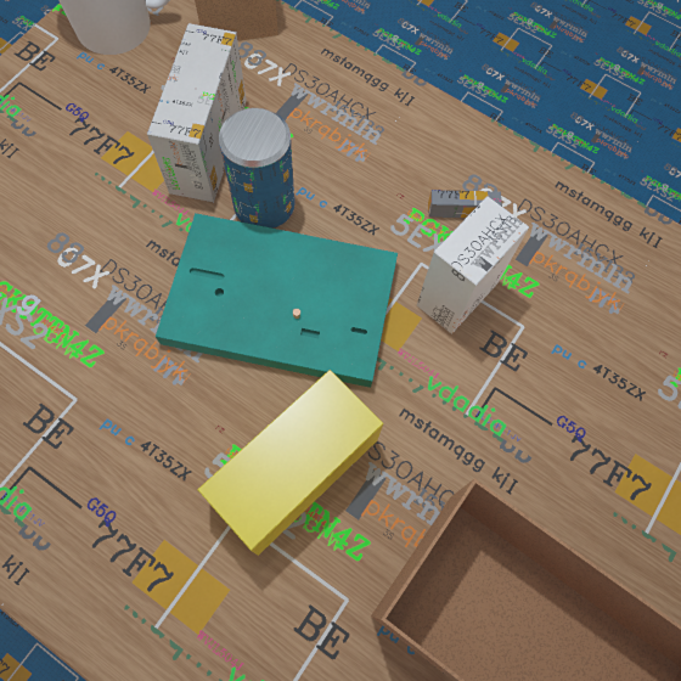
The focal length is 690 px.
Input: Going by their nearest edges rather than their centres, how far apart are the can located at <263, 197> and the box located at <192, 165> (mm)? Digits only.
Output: 21
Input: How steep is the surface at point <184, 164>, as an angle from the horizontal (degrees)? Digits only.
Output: 90
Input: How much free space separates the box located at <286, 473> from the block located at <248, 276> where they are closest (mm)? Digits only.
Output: 12
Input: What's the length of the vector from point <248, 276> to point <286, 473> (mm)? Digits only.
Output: 215
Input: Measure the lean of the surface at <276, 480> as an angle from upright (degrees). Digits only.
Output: 90
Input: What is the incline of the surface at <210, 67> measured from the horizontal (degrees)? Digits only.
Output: 0
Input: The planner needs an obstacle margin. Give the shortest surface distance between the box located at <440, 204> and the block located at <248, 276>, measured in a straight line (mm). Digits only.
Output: 66
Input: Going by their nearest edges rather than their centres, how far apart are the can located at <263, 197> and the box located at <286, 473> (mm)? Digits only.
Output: 188
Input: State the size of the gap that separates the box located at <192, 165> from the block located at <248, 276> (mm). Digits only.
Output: 28
